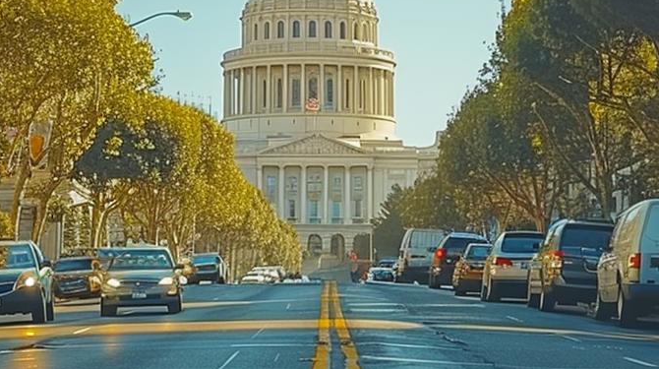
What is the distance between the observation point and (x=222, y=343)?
77.2 feet

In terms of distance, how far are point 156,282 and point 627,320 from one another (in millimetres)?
9869

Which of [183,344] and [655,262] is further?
[655,262]

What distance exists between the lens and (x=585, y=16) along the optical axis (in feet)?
145

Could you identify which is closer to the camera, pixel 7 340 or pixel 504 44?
pixel 7 340

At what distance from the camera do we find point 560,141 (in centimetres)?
6727

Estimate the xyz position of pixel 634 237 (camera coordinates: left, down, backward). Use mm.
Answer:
(-4805, 835, -30462)

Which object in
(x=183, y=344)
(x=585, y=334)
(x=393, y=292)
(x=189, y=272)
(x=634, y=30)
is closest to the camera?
(x=183, y=344)

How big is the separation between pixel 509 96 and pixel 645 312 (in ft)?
121

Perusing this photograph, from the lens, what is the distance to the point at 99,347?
2335 cm

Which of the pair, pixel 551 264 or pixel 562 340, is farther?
pixel 551 264

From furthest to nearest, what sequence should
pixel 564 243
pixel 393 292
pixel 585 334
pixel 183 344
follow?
pixel 393 292 → pixel 564 243 → pixel 585 334 → pixel 183 344

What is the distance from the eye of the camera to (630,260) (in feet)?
100

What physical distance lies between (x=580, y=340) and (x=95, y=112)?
3425 cm

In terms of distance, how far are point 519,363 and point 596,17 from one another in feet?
79.6

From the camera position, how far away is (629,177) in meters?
69.6

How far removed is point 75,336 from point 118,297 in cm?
938

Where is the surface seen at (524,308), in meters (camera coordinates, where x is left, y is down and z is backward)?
(-4.13, 2.62, -40.97)

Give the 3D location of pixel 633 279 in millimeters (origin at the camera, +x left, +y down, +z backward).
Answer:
(-4767, 1493, -30331)

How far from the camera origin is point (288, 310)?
38104 mm

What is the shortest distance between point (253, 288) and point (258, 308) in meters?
30.8

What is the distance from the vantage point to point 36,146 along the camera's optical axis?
2350 inches

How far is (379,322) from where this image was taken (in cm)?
3078
